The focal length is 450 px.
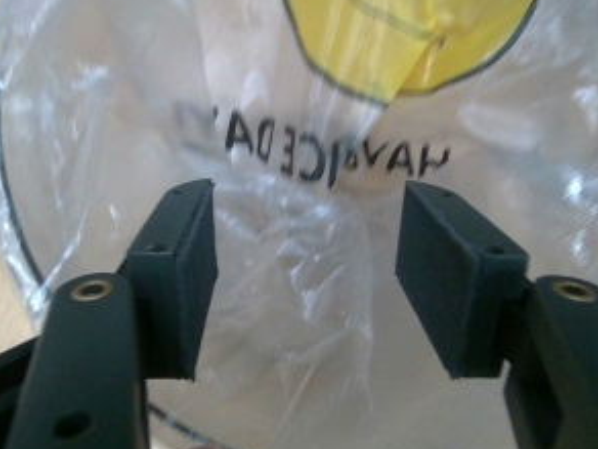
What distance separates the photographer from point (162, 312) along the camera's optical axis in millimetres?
78

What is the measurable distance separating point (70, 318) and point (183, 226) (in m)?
0.028

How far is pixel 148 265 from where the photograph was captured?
77 mm

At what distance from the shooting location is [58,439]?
0.151ft

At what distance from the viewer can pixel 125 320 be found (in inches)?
2.57

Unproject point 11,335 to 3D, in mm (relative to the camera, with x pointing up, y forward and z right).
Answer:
(-56, 219, -147)

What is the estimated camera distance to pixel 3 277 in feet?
0.736

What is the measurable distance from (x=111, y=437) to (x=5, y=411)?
2.9cm

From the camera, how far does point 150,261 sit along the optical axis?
0.077 m

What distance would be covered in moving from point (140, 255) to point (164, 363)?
0.068 ft

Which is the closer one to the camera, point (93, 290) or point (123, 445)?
point (123, 445)

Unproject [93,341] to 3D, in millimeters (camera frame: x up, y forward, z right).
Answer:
(-16, 61, -29)

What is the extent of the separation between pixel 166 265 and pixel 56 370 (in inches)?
1.01

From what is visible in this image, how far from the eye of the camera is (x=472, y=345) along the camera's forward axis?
0.079 meters

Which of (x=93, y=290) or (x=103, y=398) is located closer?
(x=103, y=398)

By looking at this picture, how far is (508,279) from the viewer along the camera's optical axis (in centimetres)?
7.6
